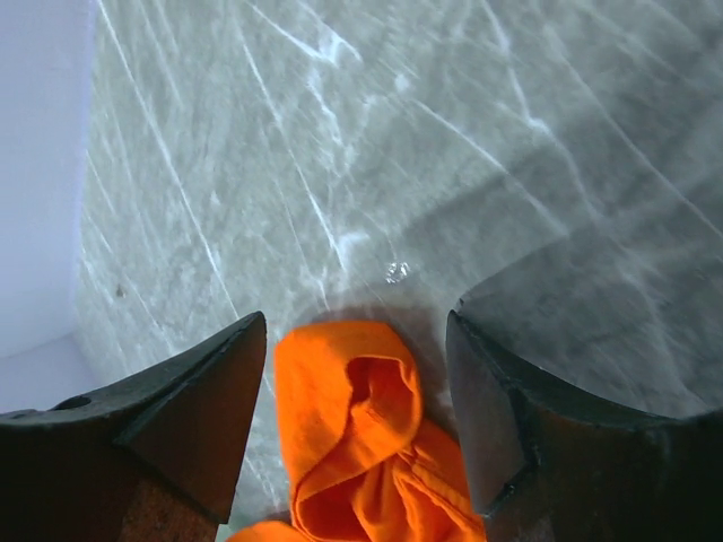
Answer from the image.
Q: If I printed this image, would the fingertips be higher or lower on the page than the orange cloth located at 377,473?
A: Higher.
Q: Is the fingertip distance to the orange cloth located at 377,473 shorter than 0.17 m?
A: Yep.
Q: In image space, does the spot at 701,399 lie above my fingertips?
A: Nope.
